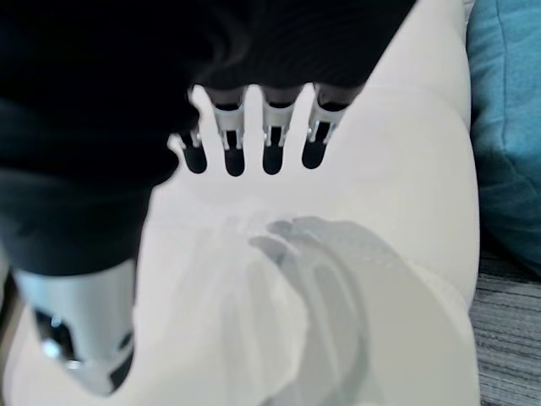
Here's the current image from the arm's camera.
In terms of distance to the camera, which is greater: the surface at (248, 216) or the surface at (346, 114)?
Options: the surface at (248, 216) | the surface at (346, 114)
the surface at (346, 114)
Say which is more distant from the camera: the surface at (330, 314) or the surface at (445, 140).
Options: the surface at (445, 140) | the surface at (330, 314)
the surface at (445, 140)
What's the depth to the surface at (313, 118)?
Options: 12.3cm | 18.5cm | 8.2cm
12.3cm
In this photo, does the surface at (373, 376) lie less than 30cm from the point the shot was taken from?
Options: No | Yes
Yes
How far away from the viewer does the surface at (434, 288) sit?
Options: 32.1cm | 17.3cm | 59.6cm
17.3cm
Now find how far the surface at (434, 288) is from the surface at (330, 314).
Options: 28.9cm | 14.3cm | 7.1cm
7.1cm
